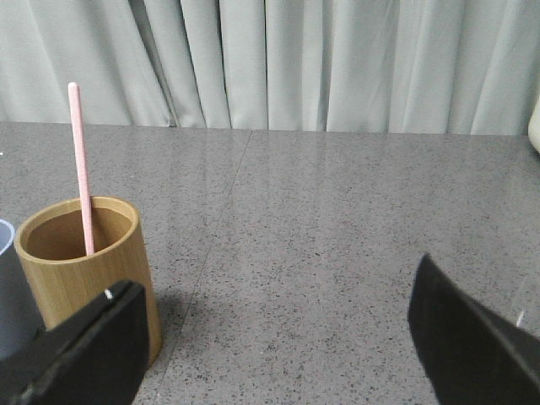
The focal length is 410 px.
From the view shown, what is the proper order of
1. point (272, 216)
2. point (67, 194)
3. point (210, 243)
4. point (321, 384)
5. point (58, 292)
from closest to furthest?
1. point (58, 292)
2. point (321, 384)
3. point (210, 243)
4. point (272, 216)
5. point (67, 194)

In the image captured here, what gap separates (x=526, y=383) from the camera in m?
0.066

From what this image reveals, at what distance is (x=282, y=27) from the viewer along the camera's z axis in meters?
0.687

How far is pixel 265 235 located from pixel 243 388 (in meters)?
0.200

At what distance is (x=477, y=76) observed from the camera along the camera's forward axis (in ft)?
2.312

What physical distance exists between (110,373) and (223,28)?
2.273 feet

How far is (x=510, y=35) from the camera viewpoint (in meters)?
0.654

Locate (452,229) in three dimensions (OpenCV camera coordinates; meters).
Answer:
(0.224, 0.045, 0.506)

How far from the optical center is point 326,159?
0.677 m

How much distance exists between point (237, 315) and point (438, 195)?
33.9 cm

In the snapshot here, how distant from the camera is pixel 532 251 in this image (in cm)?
47.0

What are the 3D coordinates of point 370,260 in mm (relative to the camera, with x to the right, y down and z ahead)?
(114, 75, 460)

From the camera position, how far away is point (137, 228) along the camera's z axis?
0.302 metres

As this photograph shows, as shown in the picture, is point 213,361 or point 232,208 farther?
point 232,208

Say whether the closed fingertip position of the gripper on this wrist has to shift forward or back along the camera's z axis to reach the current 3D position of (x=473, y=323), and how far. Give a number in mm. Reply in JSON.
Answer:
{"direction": "back", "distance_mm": 32}

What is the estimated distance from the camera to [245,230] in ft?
1.671

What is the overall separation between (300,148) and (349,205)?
7.54 inches

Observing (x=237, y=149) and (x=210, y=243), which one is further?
(x=237, y=149)

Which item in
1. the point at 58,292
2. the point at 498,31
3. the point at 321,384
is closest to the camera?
the point at 58,292

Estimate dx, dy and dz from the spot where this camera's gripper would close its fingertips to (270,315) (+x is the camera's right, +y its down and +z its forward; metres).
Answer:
(0.000, 0.084, 0.275)

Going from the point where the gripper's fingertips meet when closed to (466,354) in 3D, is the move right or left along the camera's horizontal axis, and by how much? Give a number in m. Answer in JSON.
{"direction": "right", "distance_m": 0.038}

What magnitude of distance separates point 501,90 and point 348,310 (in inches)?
20.68

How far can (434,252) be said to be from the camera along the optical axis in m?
0.470

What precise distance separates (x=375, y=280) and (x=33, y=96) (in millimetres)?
733

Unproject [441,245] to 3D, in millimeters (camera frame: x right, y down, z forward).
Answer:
(201, 60, 482)

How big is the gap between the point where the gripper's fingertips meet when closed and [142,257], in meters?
0.214

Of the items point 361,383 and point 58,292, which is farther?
point 361,383
